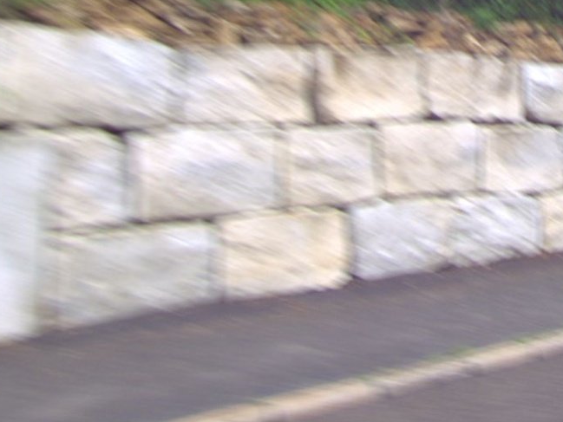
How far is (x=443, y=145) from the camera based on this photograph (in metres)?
8.32

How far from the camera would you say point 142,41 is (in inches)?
289

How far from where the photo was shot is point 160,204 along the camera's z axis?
6.83 m

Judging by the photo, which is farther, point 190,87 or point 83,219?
point 190,87

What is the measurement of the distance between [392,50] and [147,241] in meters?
2.93

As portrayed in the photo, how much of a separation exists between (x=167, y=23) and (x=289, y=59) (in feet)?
3.55

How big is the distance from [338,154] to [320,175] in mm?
260

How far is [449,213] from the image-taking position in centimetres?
821

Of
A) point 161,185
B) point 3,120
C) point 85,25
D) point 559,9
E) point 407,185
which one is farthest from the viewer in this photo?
point 559,9

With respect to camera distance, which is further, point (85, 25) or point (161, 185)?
point (85, 25)

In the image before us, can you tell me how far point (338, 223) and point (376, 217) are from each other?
381 mm

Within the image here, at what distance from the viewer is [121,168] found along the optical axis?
6.67 meters

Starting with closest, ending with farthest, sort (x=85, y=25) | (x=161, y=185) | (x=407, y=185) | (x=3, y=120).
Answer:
(x=3, y=120), (x=161, y=185), (x=85, y=25), (x=407, y=185)

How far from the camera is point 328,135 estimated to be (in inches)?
300

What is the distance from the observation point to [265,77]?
7.38 metres

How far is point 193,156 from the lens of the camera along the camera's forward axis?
6.91 metres

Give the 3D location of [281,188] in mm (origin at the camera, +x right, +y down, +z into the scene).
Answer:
(14, -180, 7381)

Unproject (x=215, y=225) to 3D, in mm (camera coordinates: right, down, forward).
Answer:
(-507, 105, 7225)

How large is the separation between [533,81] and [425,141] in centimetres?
170

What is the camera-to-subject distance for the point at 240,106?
7.26m

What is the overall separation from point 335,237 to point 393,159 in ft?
3.15

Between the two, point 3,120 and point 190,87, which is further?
point 190,87

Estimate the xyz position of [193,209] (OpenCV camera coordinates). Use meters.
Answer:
(-0.66, -0.02, 6.94)
